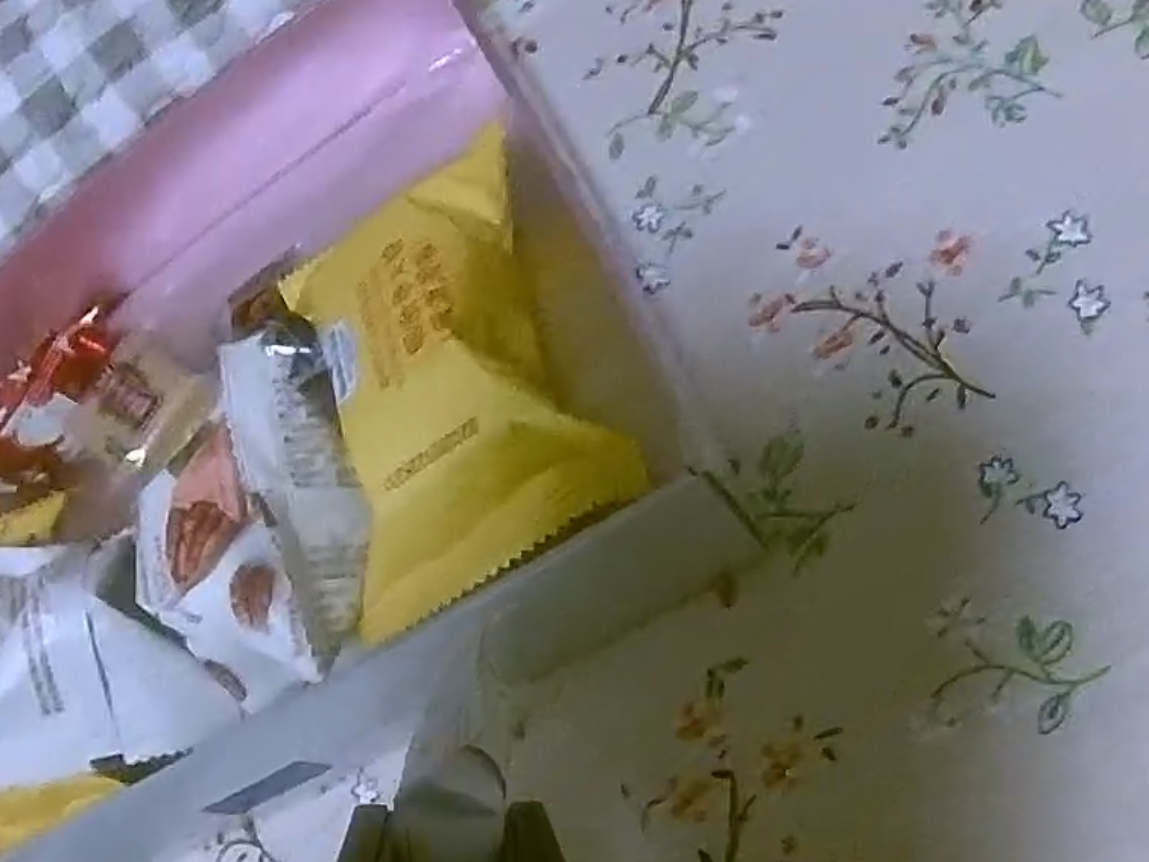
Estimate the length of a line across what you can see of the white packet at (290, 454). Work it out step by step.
True size ≈ 6.8 cm
Edge pixels: (240, 339), (359, 612)
Size in pixels = √((359 − 240)² + (612 − 339)²) = 298 px
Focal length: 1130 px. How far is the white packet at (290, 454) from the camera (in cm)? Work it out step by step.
Distance from the camera = focal length × true size ÷ size in pixels = 1130 × 6.8 ÷ 298 = 25.8 cm
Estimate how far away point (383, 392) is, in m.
0.233
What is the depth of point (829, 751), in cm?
21.3
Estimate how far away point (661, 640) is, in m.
0.237
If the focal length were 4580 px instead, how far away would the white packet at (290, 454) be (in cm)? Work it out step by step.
Distance from the camera = focal length × true size ÷ size in pixels = 4580 × 6.8 ÷ 298 = 104.5 cm
